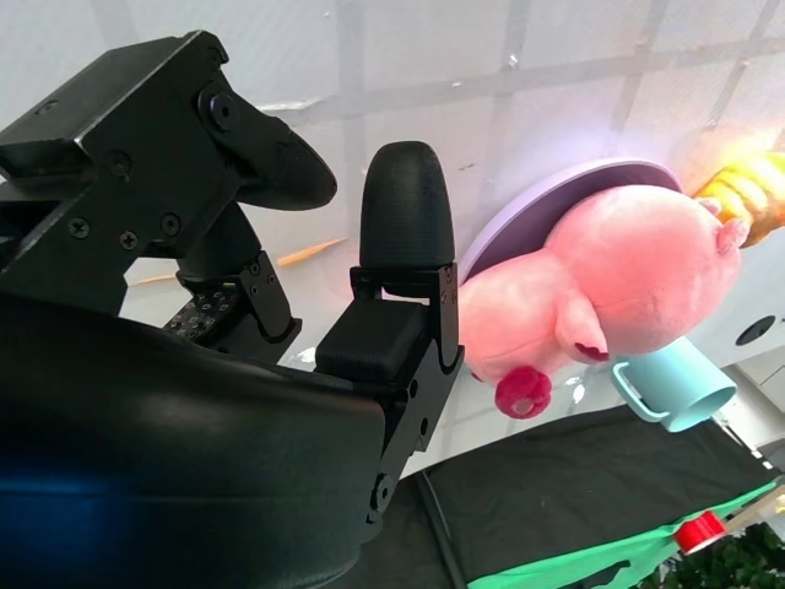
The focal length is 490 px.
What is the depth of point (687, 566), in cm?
344.8
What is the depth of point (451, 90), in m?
0.247
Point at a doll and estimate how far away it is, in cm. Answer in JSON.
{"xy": [615, 288], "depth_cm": 28.6}
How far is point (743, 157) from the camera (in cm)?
37.6
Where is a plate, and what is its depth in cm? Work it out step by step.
Pixel: (528, 201)
Edges: (470, 245), (655, 164)
Span in pixels = √((655 - 470)² + (245 - 164)²) = 202 px
Real span ≈ 13.2 cm
Distance from the camera = focal length × real span / span in pixels = 490 × 13.2 / 202 = 32.0 cm
